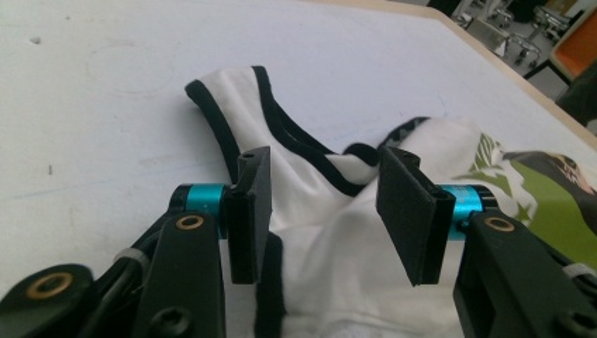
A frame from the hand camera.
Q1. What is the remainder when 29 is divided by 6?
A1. The remainder is 5.

Q2. Say which is more distant from the camera: point <465, 16> or point <379, 231>.
A2. point <465, 16>

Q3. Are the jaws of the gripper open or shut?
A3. The jaws of the gripper are open.

Q4. Identify the one closer to the camera: point <272, 121> or the white cloth near <331, 233>.
A4. white cloth near <331, 233>

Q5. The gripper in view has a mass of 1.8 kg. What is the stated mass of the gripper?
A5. 1.8 kg

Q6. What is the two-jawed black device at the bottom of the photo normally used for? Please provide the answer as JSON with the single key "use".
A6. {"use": "grasping and holding objects"}

Q7. What is the distance between the camera and point <64, 166>, in cm? Just the number.
A7. 14

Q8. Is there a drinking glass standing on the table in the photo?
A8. No, there is no drinking glass on the table.

